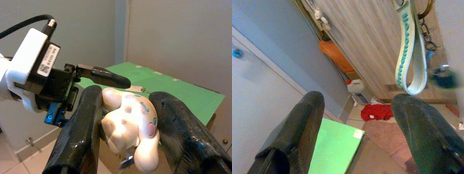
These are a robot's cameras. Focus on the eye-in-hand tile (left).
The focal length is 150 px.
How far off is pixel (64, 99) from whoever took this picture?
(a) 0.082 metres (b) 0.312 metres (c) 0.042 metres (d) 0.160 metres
(d)
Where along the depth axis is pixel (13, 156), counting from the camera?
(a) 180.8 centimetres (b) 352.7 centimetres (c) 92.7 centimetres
(c)
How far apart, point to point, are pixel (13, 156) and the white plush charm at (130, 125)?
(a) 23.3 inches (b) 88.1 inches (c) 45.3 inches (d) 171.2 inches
(c)
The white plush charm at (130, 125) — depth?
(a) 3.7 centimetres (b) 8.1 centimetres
(b)
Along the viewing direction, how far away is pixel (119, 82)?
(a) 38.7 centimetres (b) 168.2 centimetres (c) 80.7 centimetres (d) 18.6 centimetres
(d)
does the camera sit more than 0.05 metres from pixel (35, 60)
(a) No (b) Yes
(b)
